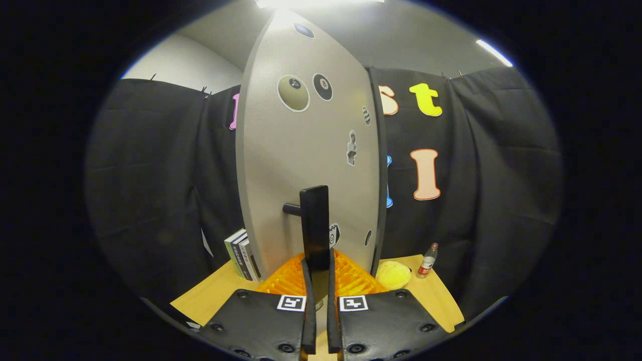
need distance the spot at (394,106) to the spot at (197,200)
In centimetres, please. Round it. 93
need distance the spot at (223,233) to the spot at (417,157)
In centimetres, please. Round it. 84
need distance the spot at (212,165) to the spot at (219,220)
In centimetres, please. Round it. 28
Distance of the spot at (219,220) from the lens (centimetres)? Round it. 61
